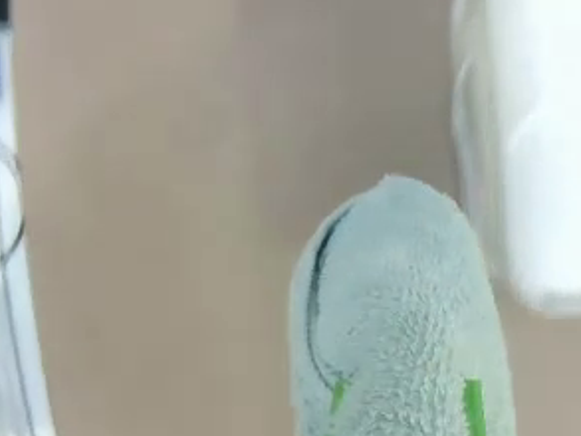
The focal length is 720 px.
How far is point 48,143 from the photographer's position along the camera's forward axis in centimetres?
53.1

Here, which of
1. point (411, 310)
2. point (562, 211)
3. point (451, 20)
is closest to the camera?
point (411, 310)

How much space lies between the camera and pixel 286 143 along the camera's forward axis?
1.705 ft

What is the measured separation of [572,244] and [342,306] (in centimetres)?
27.6

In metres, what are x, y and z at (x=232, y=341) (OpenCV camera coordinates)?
(-0.045, 0.093, 0.539)

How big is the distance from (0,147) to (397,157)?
40.6 centimetres

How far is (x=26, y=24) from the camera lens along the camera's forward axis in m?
0.522

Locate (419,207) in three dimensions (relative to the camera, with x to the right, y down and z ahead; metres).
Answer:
(0.032, -0.003, 0.176)

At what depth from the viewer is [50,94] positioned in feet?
1.729

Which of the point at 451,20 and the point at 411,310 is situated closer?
the point at 411,310

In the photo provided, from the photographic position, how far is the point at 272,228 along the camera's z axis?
527mm

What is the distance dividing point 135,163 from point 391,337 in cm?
42.3

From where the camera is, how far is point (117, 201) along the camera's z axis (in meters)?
0.533

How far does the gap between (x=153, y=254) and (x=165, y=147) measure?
0.262 ft

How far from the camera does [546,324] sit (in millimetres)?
522

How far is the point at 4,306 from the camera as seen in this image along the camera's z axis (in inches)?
27.63

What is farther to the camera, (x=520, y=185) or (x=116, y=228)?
(x=116, y=228)

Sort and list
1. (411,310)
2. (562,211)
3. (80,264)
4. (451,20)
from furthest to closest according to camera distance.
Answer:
1. (80,264)
2. (451,20)
3. (562,211)
4. (411,310)

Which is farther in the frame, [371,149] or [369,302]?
[371,149]

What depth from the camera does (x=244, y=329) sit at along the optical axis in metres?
0.537

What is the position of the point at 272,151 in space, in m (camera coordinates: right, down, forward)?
(-0.013, -0.048, 0.521)

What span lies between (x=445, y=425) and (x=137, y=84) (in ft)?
1.489

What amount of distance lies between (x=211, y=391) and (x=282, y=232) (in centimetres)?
13.6
